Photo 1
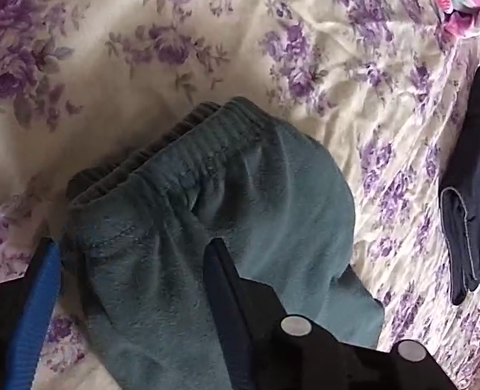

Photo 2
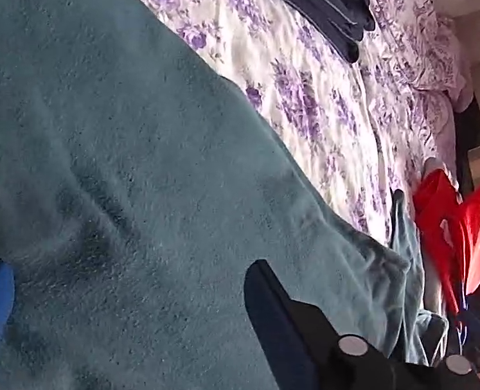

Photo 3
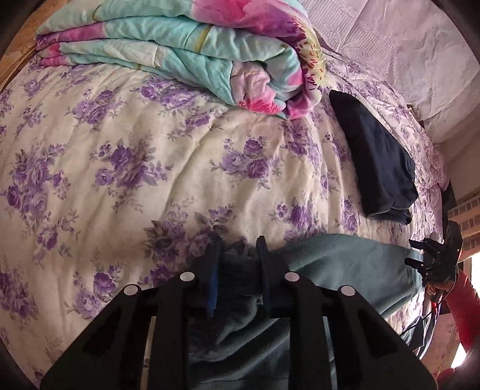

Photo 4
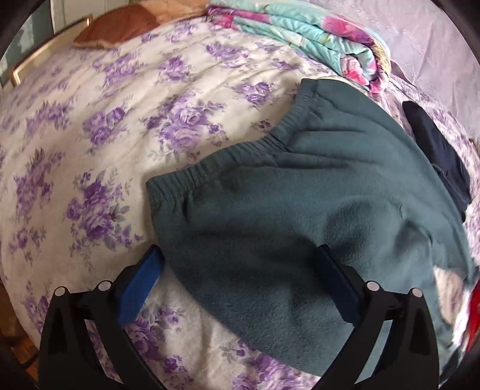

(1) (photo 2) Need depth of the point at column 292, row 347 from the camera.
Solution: approximately 8.8 cm
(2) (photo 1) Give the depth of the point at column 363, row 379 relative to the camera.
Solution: approximately 7.6 cm
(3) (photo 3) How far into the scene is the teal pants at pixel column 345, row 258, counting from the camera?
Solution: approximately 17.0 cm
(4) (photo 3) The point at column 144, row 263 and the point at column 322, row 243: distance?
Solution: approximately 14.2 cm
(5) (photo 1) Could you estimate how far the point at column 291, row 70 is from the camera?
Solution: approximately 21.5 cm
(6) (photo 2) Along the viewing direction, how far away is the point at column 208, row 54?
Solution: approximately 22.1 cm
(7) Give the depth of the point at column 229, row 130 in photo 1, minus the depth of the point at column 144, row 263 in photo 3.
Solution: 4.4 cm
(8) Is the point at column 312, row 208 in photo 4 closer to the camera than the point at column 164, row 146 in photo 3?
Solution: yep
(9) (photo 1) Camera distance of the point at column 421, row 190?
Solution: approximately 37.2 cm
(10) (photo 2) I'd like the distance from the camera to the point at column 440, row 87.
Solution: approximately 87.8 cm
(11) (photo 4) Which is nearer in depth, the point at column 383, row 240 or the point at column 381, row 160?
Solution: the point at column 383, row 240
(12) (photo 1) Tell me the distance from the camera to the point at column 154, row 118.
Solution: approximately 16.0 cm
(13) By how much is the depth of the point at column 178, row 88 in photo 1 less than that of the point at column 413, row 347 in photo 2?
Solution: 24.8 cm
